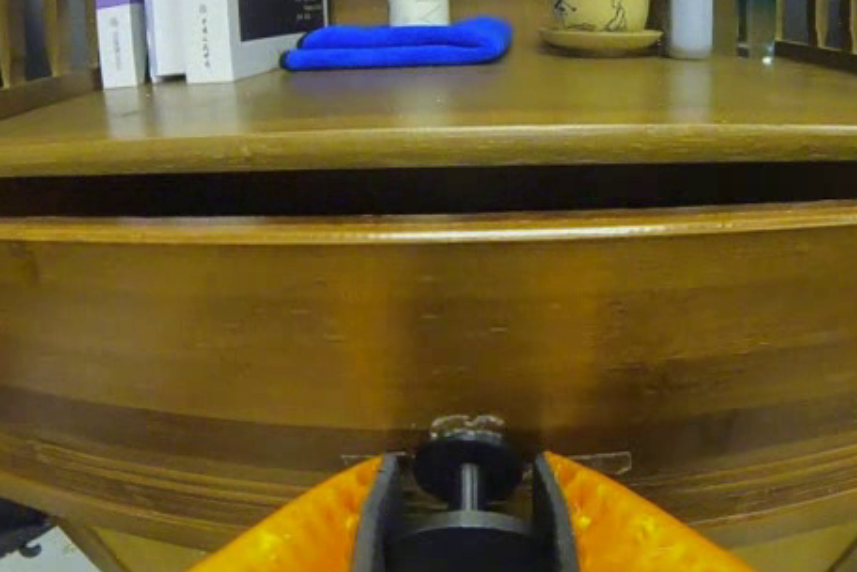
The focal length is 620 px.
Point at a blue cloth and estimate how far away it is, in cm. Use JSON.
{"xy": [468, 44], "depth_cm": 36.7}
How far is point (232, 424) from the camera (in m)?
0.136
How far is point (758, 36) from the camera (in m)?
0.419
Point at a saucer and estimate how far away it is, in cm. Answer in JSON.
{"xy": [592, 44], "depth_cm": 39.2}
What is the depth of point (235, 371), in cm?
13.0
